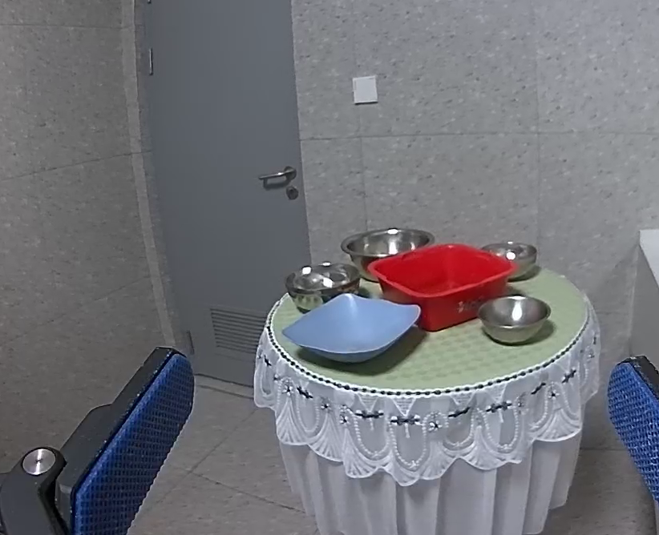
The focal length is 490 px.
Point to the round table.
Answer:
[430,364]

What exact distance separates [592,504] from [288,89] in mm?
1775

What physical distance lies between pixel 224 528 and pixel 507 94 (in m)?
1.629

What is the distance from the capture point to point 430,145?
4.920 ft

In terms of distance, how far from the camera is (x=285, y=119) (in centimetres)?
178.7

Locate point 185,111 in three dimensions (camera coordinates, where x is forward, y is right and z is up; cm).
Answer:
(203.0, -63.6, 65.2)

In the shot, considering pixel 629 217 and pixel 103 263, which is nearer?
pixel 629 217

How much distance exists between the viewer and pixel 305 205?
73.11 inches

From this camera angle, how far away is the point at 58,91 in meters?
1.771

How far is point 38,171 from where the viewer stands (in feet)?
5.727

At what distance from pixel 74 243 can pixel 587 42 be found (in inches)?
80.62

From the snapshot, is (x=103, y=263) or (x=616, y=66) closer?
(x=616, y=66)

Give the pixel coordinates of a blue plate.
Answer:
[353,329]

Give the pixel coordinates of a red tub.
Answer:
(443, 283)

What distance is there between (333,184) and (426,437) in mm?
1208

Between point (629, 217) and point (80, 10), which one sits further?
point (80, 10)

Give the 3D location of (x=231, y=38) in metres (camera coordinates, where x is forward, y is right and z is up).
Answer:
(1.807, -0.411, 0.889)

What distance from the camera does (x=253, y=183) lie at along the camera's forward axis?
1.949 m

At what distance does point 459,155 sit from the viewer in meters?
1.463

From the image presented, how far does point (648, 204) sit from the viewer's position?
4.011 feet
